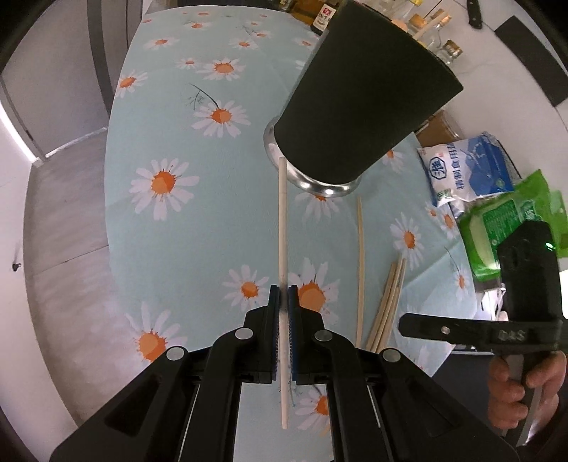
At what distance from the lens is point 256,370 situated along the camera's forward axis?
0.06 metres

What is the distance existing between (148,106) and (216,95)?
81mm

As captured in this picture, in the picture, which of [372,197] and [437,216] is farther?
[437,216]

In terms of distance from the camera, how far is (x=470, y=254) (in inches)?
11.58

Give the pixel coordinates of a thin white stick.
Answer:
(282, 227)

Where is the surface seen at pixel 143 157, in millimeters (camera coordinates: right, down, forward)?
(-131, -75, 163)

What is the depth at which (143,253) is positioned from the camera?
0.14 meters

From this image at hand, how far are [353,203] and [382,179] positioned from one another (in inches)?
2.82

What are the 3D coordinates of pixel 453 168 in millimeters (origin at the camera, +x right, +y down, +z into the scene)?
(285, -116, 276)

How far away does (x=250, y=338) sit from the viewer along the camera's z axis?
0.07 meters

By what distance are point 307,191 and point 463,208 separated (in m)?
0.31

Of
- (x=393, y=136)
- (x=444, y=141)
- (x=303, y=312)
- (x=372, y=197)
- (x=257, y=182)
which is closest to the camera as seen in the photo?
(x=303, y=312)

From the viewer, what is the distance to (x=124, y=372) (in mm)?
112

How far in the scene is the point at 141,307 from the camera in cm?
13.4

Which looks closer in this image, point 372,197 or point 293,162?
point 293,162

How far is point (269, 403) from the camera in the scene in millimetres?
143

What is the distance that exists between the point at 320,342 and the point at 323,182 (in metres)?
0.16

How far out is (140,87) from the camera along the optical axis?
0.18 m
